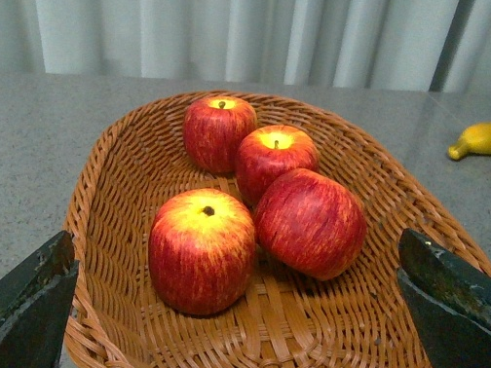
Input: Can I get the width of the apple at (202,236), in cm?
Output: I'd estimate 6.3 cm.
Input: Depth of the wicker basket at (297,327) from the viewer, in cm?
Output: Depth: 23.5 cm.
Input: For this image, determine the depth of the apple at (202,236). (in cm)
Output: Around 21.9 cm.
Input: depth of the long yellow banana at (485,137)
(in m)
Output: About 0.442 m from the camera.
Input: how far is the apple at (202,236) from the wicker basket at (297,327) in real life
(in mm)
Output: My estimate is 85 mm.
